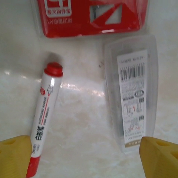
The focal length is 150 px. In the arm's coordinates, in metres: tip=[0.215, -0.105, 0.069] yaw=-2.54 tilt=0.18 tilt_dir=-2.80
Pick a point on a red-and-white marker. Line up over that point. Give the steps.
Red-and-white marker: at (46, 115)
Where the gripper would land: (75, 96)
Error right in the image: about -0.029 m
Error up in the image: about -0.008 m
Image right, in the arm's axes = (cos(yaw), sin(yaw)) = (cos(-2.54), sin(-2.54)) = (-0.824, -0.566)
Image up, in the arm's axes = (-sin(yaw), cos(yaw)) = (0.566, -0.824)
Move = error right * image right + error up * image up = -0.029 * (-0.824, -0.566) + (-0.008) * (0.566, -0.824) = (0.019, 0.023) m
Target = tip + move = (0.215, -0.105) + (0.019, 0.023) = (0.234, -0.082) m
Length of the move = sqrt(0.019^2 + 0.023^2) = 0.030 m
Lined up already (within 0.02 m)? 0.030 >= 0.02, so no
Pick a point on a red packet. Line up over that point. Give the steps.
Red packet: at (90, 16)
Where the gripper would land: (75, 96)
Error right in the image: about 0.012 m
Error up in the image: about 0.072 m
Image right, in the arm's axes = (cos(yaw), sin(yaw)) = (cos(-2.54), sin(-2.54)) = (-0.824, -0.566)
Image up, in the arm's axes = (-sin(yaw), cos(yaw)) = (0.566, -0.824)
Move = error right * image right + error up * image up = 0.012 * (-0.824, -0.566) + 0.072 * (0.566, -0.824) = (0.031, -0.066) m
Target = tip + move = (0.215, -0.105) + (0.031, -0.066) = (0.246, -0.171) m
Length of the move = sqrt(0.031^2 + (-0.066)^2) = 0.073 m
Lined up already (within 0.02 m)? 0.073 >= 0.02, so no
